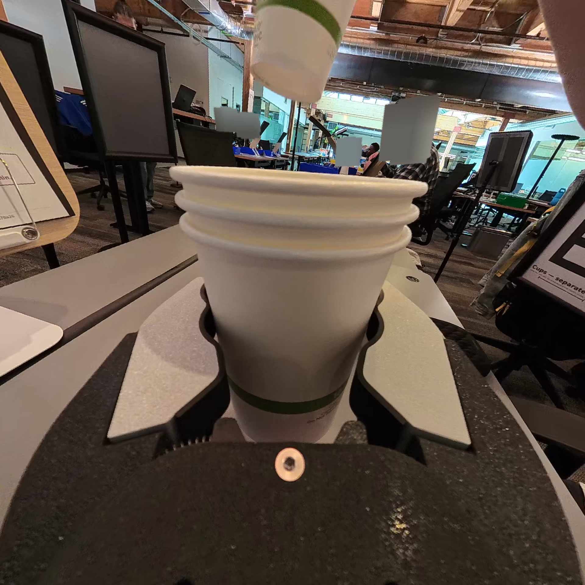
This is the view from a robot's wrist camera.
| distance to the point at (505, 40) minus distance to the point at (491, 261) | 0.7 meters |
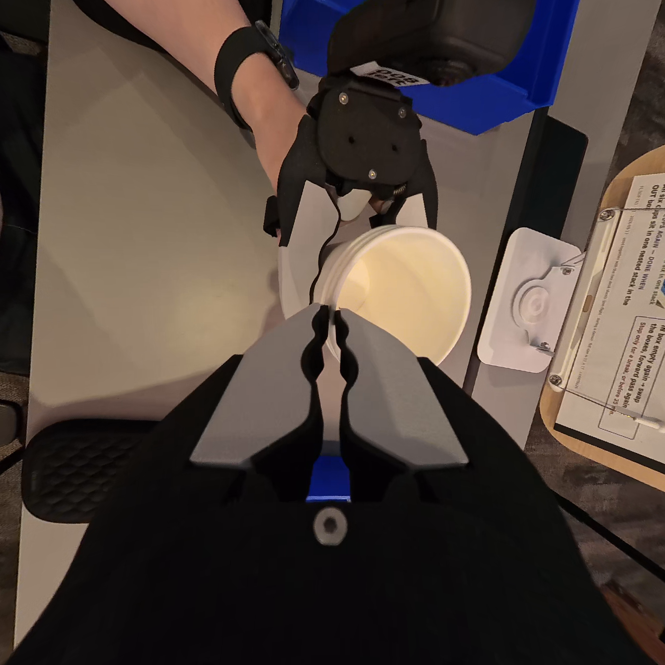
| distance to the point at (616, 585) minus distance to the point at (365, 643) | 2.0 meters |
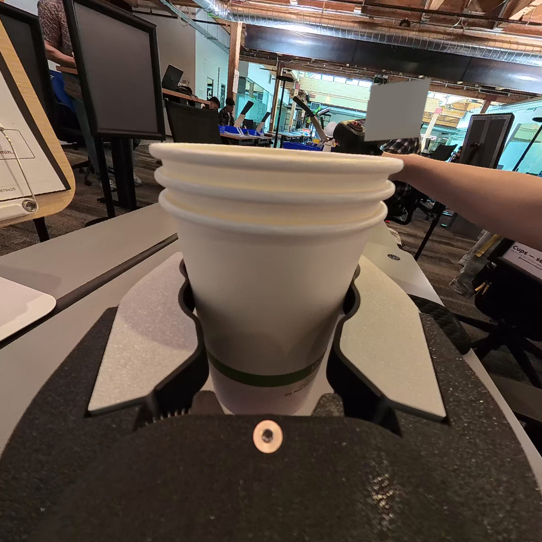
| distance to the point at (66, 150) minus distance to the point at (374, 326) | 3.9 meters |
